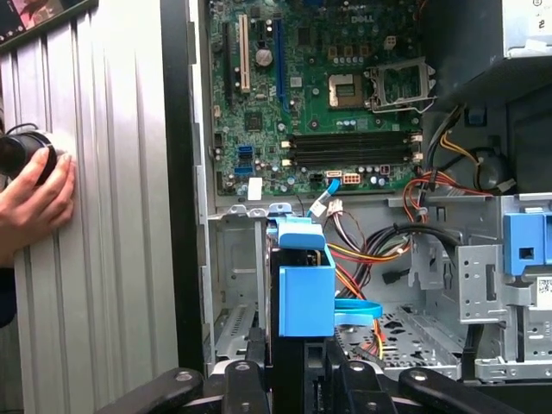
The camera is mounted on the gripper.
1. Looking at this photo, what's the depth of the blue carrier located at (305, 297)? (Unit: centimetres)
12.0 cm.
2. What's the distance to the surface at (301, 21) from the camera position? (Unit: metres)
0.401 m.
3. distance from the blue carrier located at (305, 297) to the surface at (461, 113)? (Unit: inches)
15.1 in.
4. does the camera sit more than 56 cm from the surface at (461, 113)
No.
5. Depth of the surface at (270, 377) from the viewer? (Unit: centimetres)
12.3 cm.
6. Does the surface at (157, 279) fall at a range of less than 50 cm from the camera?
Yes.
